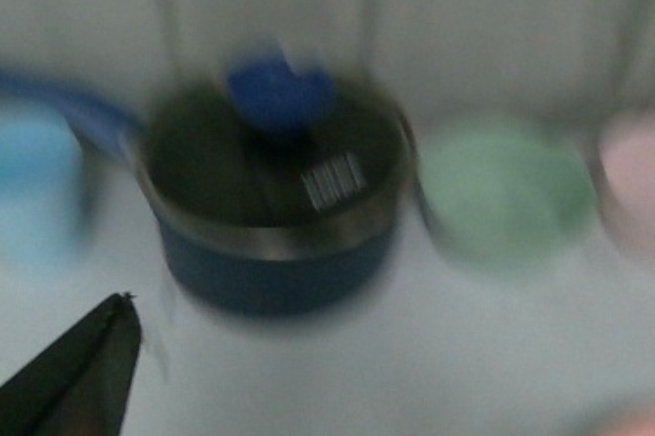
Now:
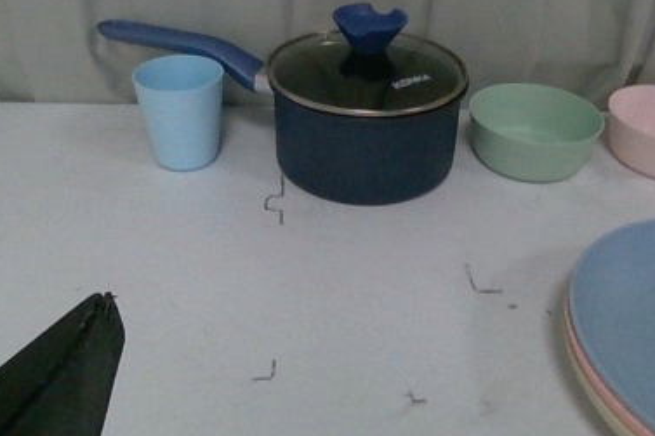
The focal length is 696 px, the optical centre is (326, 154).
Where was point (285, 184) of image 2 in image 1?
[175, 291]
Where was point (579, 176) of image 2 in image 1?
[561, 264]
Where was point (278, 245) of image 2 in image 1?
[149, 418]
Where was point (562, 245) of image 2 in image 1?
[537, 402]
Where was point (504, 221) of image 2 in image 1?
[462, 356]
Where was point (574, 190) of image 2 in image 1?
[554, 290]
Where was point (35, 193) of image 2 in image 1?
out of view
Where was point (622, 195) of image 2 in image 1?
[616, 298]
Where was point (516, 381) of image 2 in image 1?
out of view
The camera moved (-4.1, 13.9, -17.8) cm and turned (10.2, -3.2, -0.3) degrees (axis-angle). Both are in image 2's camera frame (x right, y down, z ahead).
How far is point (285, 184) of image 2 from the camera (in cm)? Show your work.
Match in image 1: (175, 291)
Lens distortion: small
With the camera's turn undone = (175, 291) rotated by (-10.2, 3.2, 0.3) degrees = (207, 423)
Parallax in y = 423 - 184 = 239 px
Pixels from centre = 423 - 154 = 269 px
Depth = (focal length * move down - pixels from centre * move ahead) / parallax = (696 * 13.9 - 269 * (-17.8)) / 239 = (9674.4 - (-4788.2)) / 239 = 14462.6 / 239 = 60.5 cm
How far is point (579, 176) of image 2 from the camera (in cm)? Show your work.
Match in image 1: (561, 264)
Lens distortion: small
With the camera's turn undone = (561, 264) rotated by (-10.2, 3.2, 0.3) degrees = (616, 401)
Parallax in y = 401 - 176 = 225 px
Pixels from centre = 401 - 154 = 247 px
Depth = (focal length * move down - pixels from centre * move ahead) / parallax = (696 * 13.9 - 247 * (-17.8)) / 225 = (9674.4 - (-4396.6)) / 225 = 14071 / 225 = 62.5 cm
